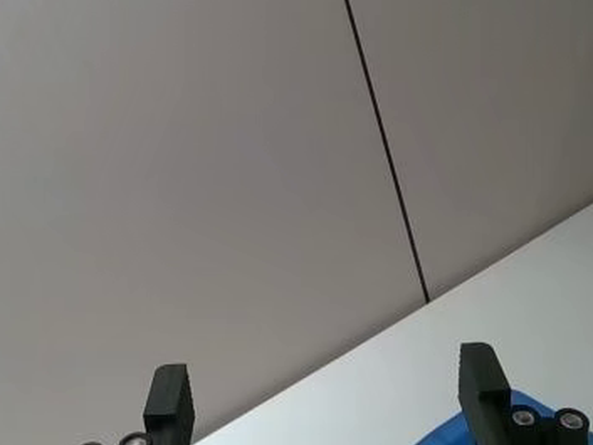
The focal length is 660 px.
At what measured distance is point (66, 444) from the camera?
0.498 meters

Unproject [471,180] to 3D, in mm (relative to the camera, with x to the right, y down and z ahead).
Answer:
(162, -39, 610)

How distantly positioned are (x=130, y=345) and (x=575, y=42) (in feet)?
1.604

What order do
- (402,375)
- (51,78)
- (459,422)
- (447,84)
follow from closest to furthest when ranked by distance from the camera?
1. (459,422)
2. (51,78)
3. (402,375)
4. (447,84)

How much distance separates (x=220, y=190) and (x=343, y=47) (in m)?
0.150

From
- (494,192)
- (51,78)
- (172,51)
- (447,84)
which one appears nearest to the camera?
(51,78)

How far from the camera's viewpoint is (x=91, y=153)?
454mm

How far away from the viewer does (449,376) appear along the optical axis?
50.8 centimetres

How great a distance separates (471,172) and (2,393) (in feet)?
1.383

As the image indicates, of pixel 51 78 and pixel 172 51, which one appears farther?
pixel 172 51

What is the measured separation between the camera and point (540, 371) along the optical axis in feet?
1.599

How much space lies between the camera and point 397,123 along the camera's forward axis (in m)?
0.559

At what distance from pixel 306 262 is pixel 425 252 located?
12.2cm

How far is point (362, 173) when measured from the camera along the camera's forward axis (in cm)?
55.5

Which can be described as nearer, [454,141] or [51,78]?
[51,78]

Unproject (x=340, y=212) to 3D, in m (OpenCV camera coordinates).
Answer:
(0.037, -0.009, 0.555)

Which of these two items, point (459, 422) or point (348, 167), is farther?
point (348, 167)

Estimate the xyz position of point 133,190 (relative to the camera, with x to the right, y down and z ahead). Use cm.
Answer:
(-11.6, -2.3, 47.3)

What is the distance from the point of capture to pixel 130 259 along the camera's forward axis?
0.485 m

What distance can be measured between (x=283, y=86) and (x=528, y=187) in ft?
0.928

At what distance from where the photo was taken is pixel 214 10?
1.531 feet

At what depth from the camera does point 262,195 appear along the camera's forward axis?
520mm
